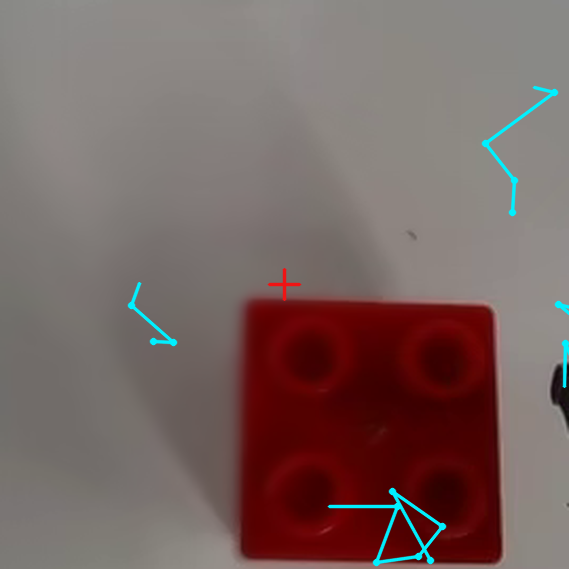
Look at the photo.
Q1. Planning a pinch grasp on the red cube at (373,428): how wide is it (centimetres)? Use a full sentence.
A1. The estimated width of the red cube at (373,428) is 3.2 centimeters.

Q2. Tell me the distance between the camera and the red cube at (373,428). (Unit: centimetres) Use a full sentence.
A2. The camera depth at the red cube at (373,428) is 10.3 centimeters.

